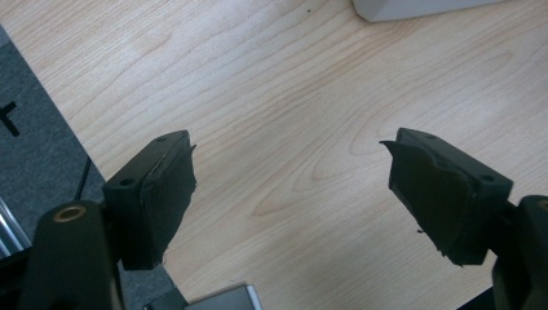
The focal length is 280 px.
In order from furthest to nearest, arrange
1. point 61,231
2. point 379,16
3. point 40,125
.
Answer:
point 40,125
point 379,16
point 61,231

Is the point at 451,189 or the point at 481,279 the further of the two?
the point at 481,279

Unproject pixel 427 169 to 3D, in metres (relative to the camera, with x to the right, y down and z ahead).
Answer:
(0.047, 0.005, 0.086)

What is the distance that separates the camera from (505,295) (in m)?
0.062

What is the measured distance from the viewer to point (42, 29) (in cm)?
18.3

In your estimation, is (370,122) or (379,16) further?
(370,122)

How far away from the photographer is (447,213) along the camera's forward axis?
7.7cm

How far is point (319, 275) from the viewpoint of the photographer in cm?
19.2

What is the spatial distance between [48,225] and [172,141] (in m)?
0.042

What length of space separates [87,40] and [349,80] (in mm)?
177

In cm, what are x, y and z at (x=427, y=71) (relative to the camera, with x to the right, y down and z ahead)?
(10.6, -5.7, 19.1)

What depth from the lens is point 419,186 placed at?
9.0 centimetres

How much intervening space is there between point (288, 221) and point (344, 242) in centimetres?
4.1

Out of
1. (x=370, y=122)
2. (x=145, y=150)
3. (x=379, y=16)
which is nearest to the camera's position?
(x=145, y=150)

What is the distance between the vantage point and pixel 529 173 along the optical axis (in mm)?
195

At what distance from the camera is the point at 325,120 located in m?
0.189

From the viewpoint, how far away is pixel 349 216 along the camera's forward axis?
0.192 m

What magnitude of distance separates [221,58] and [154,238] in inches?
5.52

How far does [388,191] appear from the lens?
0.631ft

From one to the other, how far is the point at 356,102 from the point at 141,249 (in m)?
0.159

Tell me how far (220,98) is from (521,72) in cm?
20.9

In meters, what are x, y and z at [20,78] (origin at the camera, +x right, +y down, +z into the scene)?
(-0.726, -0.219, 0.798)

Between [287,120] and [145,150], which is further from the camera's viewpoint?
[287,120]
